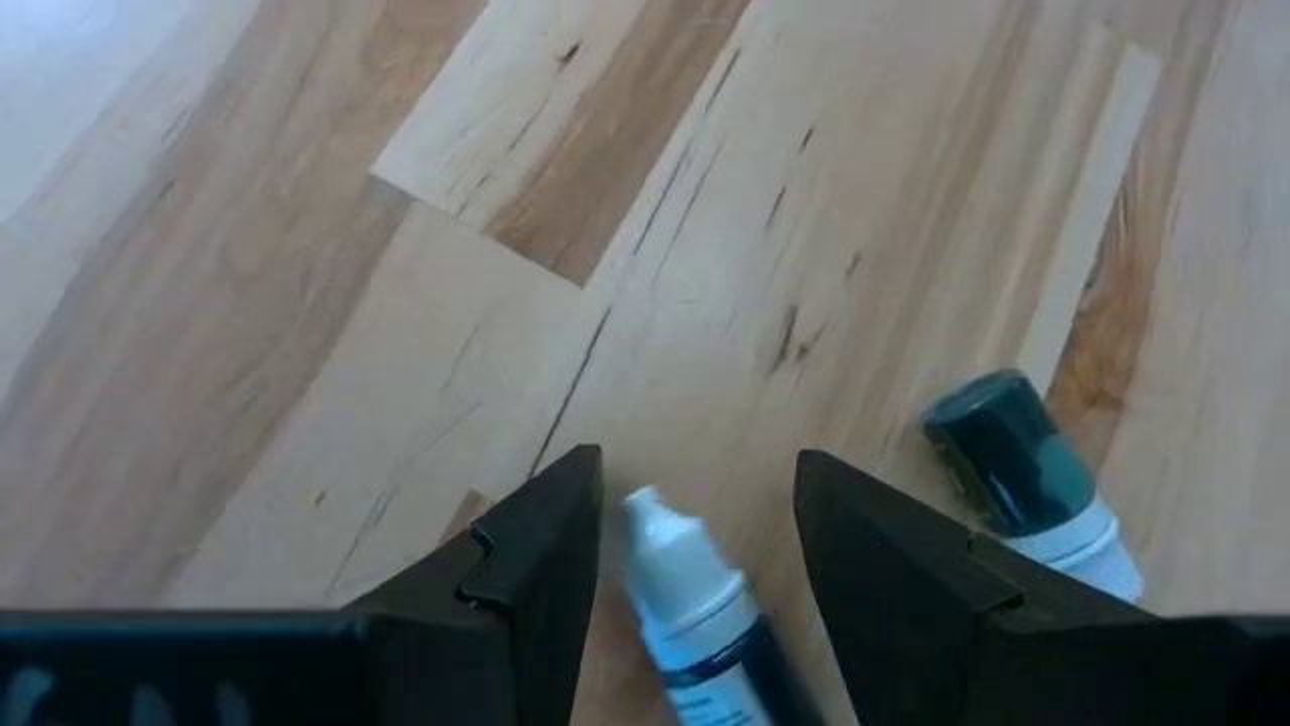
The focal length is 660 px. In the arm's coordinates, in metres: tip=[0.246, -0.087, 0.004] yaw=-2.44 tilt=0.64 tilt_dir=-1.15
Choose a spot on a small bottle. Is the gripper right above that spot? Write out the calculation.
Small bottle: at (732, 682)
Where the gripper would land: (703, 484)
Gap right in the image ≈ 0.001 m
Gap up in the image ≈ -0.030 m
Image right, in the arm's axes = (cos(yaw), sin(yaw)) = (cos(-2.44), sin(-2.44)) = (-0.764, -0.645)
Image up, in the arm's axes = (-sin(yaw), cos(yaw)) = (0.645, -0.764)
Move = gap right * image right + gap up * image up = 0.001 * (-0.764, -0.645) + (-0.030) * (0.645, -0.764) = (-0.020, 0.022) m
New position = tip + move = (0.246, -0.087) + (-0.020, 0.022) = (0.226, -0.065) m
Length of the move = sqrt((-0.020)^2 + 0.022^2) = 0.030 m
Lined up (within 0.02 m)? 0.030 >= 0.02, so no
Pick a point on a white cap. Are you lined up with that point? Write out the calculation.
White cap: at (682, 581)
Where the gripper would land: (703, 484)
Gap right in the image ≈ -0.007 m
Gap up in the image ≈ -0.015 m
Image right, in the arm's axes = (cos(yaw), sin(yaw)) = (cos(-2.44), sin(-2.44)) = (-0.764, -0.645)
Image up, in the arm's axes = (-sin(yaw), cos(yaw)) = (0.645, -0.764)
Move = gap right * image right + gap up * image up = -0.007 * (-0.764, -0.645) + (-0.015) * (0.645, -0.764) = (-0.004, 0.016) m
New position = tip + move = (0.246, -0.087) + (-0.004, 0.016) = (0.242, -0.071) m
Length of the move = sqrt((-0.004)^2 + 0.016^2) = 0.016 m
Lined up (within 0.02 m)? 0.016 < 0.02, so yes
